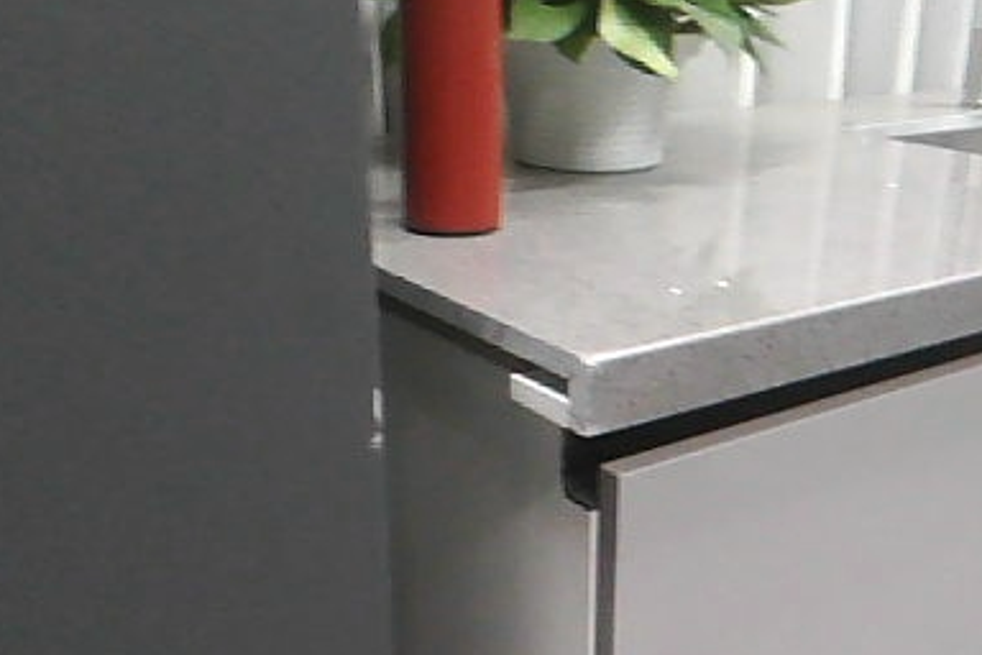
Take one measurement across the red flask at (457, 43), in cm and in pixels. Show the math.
Real size ≈ 6.7 cm
Endpoints: (403, 45), (502, 43)
Apparent size = √((502 - 403)² + (45 - 43)²) = 99 px
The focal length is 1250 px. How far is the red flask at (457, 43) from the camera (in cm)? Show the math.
Depth = focal length · real size / apparent size = 1250 · 6.7 / 99 = 84.6 cm
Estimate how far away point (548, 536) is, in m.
0.742
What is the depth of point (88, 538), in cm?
47.2
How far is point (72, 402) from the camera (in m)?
0.456
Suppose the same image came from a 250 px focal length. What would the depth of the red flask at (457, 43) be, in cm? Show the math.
Depth = focal length · real size / apparent size = 250 · 6.7 / 99 = 16.9 cm
